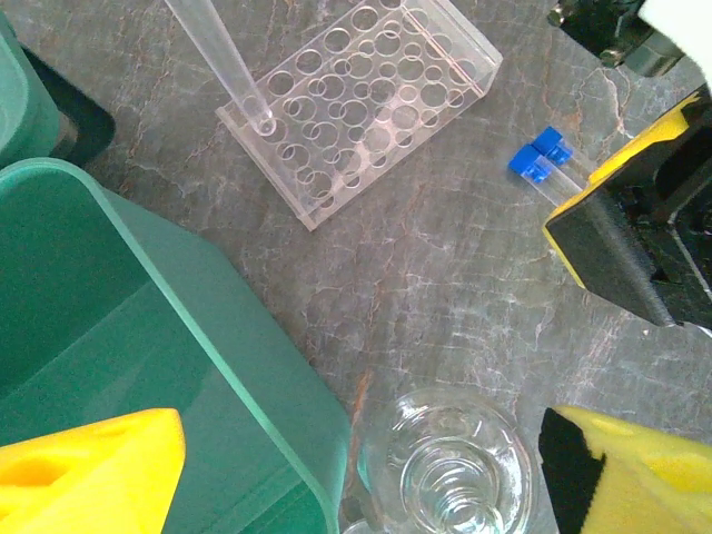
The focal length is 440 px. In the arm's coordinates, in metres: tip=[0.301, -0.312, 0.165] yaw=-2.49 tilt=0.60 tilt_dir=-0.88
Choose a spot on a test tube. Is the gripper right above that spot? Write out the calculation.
Test tube: at (198, 17)
Where the gripper would land: (366, 372)
Gap right in the image ≈ -0.060 m
Gap up in the image ≈ 0.139 m
Image right, in the arm's axes = (cos(yaw), sin(yaw)) = (cos(-2.49), sin(-2.49)) = (-0.795, -0.606)
Image up, in the arm's axes = (-sin(yaw), cos(yaw)) = (0.606, -0.795)
Move = gap right * image right + gap up * image up = -0.060 * (-0.795, -0.606) + 0.139 * (0.606, -0.795) = (0.132, -0.074) m
Goal = tip + move = (0.301, -0.312) + (0.132, -0.074) = (0.433, -0.386) m
Distance to move = sqrt(0.132^2 + (-0.074)^2) = 0.151 m
Lined up (within 0.02 m)? 0.151 >= 0.02, so no
